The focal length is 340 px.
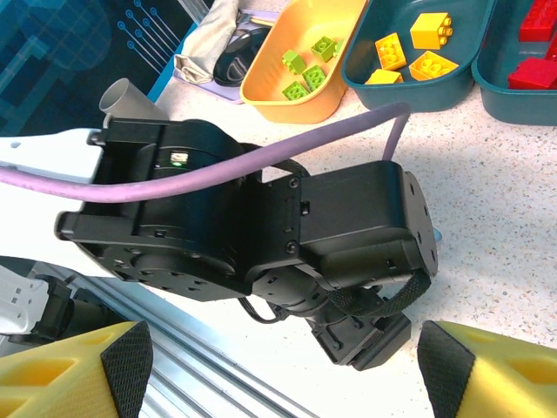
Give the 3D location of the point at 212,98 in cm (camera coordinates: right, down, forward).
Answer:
(-13.7, -23.1, 69.3)

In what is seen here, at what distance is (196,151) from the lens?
6.16 inches

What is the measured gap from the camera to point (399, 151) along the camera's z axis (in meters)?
0.429

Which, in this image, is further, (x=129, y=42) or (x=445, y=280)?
(x=129, y=42)

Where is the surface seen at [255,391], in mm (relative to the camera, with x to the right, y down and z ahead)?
(-28, 202, 382)

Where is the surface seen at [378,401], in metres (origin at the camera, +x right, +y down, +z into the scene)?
(0.093, 0.179, 0.319)

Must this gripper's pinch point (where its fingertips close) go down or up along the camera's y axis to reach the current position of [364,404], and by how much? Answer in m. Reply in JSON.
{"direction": "down", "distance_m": 0.149}

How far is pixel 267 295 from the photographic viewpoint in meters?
0.203

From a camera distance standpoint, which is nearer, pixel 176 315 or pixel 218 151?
pixel 218 151

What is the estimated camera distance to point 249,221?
18.8cm

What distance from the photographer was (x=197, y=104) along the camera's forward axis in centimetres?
71.0

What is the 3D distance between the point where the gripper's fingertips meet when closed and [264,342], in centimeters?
33.2

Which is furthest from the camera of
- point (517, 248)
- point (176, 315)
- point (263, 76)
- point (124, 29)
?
point (124, 29)

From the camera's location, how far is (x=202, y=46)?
769mm

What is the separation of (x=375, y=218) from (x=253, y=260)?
2.53 inches

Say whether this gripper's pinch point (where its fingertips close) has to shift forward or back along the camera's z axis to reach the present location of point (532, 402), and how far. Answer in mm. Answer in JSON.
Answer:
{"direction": "back", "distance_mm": 39}

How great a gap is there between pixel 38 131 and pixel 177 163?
73.0 cm

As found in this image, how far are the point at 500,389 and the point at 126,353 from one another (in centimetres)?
7.8

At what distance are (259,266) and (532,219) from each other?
0.297m

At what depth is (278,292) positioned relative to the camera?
0.660 feet

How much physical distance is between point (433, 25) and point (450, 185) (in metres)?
0.228

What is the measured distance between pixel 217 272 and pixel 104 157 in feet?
0.245

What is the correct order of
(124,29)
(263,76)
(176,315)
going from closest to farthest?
1. (176,315)
2. (263,76)
3. (124,29)

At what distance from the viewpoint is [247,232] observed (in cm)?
18.4

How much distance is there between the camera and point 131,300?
1.800 ft

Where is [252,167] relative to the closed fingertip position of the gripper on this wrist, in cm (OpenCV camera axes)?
(-1.1, -5.1, 3.5)

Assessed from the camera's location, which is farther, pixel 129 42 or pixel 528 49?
pixel 129 42
